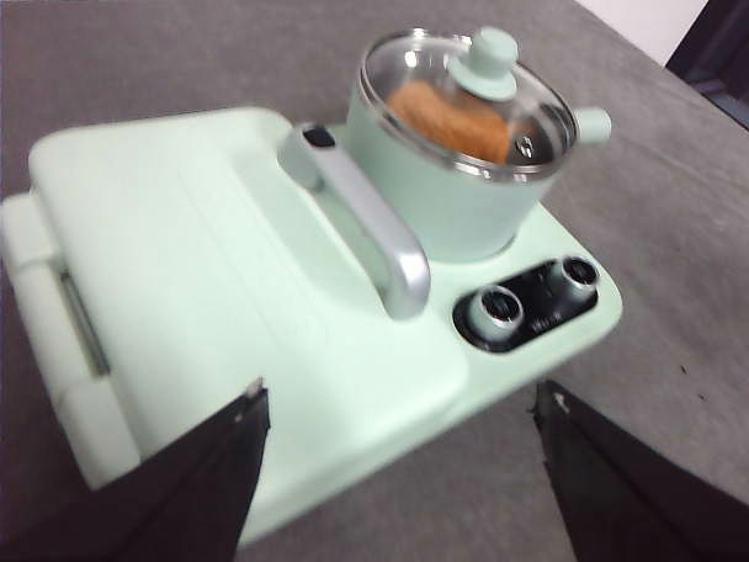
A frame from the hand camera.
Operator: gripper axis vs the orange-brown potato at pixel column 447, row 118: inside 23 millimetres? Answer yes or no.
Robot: No
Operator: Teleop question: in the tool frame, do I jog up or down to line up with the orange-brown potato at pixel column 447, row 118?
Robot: In the end effector's frame, the vertical direction toward the orange-brown potato at pixel column 447, row 118 is up.
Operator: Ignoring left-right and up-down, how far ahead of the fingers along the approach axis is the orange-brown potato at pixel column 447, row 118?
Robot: Along the tool axis, the orange-brown potato at pixel column 447, row 118 sits beyond the tool tip by 11.0 inches.
